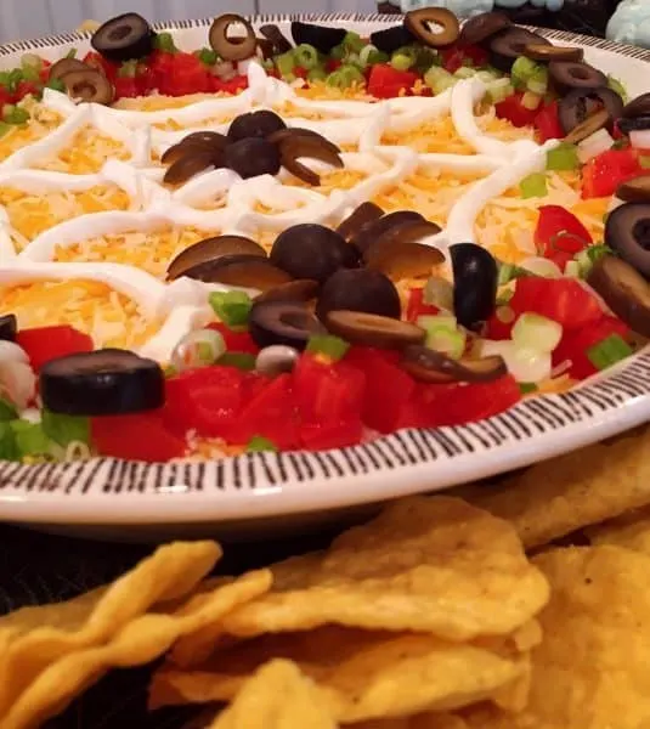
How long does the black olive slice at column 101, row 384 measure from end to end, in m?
0.021 meters
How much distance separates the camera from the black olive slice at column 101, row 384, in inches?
11.1 inches
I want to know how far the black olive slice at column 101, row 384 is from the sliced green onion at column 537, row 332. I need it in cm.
8.4 centimeters
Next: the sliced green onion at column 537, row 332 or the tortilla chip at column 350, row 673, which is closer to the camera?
the tortilla chip
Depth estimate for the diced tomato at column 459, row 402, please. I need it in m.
0.295 meters
